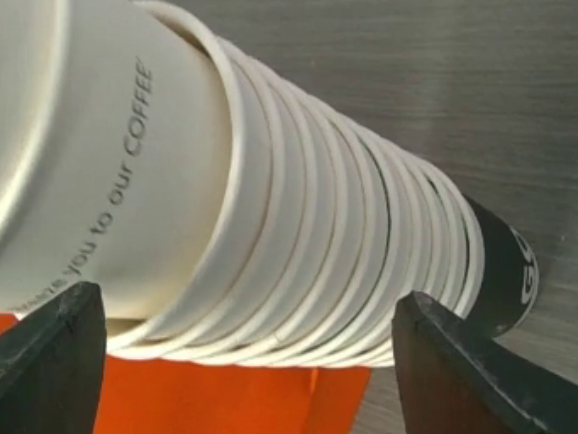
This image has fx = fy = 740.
The camera is separated from pixel x=16, y=350 by 106 millimeters.
The estimated depth of pixel x=266, y=356 from the camera is 222 millimeters.
Looking through the camera, pixel x=156, y=278 is about 169 millimeters away.
From the camera's viewpoint, the farther of pixel x=51, y=236 and pixel x=21, y=4 is pixel x=51, y=236.
The range from the camera to pixel x=483, y=50 is 406 millimeters.
The 3D distance between pixel x=51, y=236 and pixel x=21, y=4 comes to 44 millimeters.
Pixel x=17, y=339 lies at roughly 111 millimeters from the camera.
